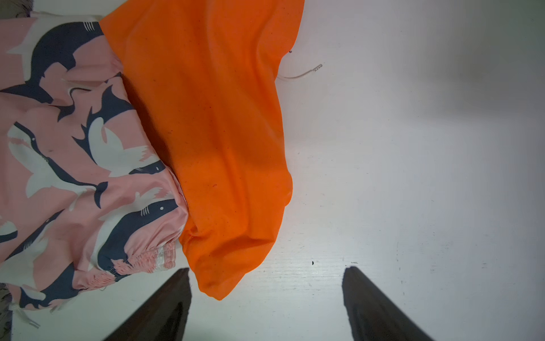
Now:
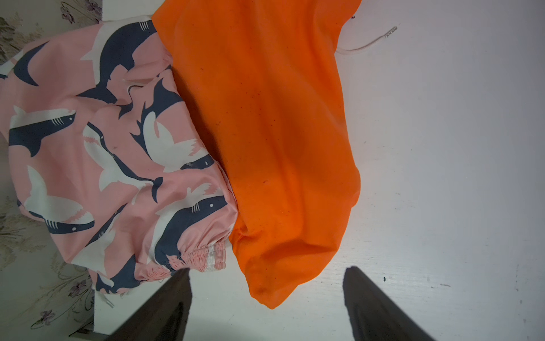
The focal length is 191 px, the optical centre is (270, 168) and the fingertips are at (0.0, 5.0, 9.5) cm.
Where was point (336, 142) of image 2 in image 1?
[273, 153]
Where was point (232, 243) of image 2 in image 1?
[182, 243]
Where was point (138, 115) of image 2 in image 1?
[82, 120]
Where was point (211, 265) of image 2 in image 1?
[160, 265]
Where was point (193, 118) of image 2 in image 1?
[144, 126]
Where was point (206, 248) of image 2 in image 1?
[155, 249]
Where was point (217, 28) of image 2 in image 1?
[171, 44]
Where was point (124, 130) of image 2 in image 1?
[64, 133]
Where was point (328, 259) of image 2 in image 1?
[267, 250]
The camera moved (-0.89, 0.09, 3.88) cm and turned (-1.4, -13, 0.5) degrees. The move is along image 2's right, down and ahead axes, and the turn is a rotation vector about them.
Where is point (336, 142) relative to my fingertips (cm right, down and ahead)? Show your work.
Same point in image 1: (273, 153)
Lens distortion: small
Corrected for the turn = (273, 153) rotated by (1.4, 13, -0.5) degrees = (317, 148)
Shift in x = 317 - 336 = -19 px
Pixels from centre = 317 - 270 = 47 px
Depth = (focal length * move right - pixels from centre * move ahead) / shift = (191 * (-0.89) - 47 * 3.88) / (-19) = (-169.99 - 182.36) / (-19) = -352.35 / (-19) = 18.5 cm
Right of the camera ~ 6.5 cm
Down from the camera ~ -2.3 cm
Offset = (right, down, depth) - fingertips = (6.5, -2.3, 18.5) - (0.0, 5.0, 9.5) = (6.5, -7.3, 9.0) cm
Would the fingertips close on that exact spot? no
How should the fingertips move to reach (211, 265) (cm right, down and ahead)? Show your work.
Same point in image 1: (160, 265)
Lens distortion: small
Corrected for the turn = (160, 265) rotated by (1.4, 13, -0.5) degrees = (213, 251)
Shift in y = 251 - 265 = -14 px
Pixels from centre = 251 - 168 = 83 px
Depth = (focal length * move down - pixels from centre * move ahead) / shift = (191 * 0.09 - 83 * 3.88) / (-14) = (17.19 - 322.04) / (-14) = -304.85 / (-14) = 21.8 cm
Right of the camera ~ -6.7 cm
Down from the camera ~ 10.4 cm
Offset = (right, down, depth) - fingertips = (-6.7, 10.4, 21.8) - (0.0, 5.0, 9.5) = (-6.7, 5.4, 12.3) cm
Would the fingertips close on that exact spot? no
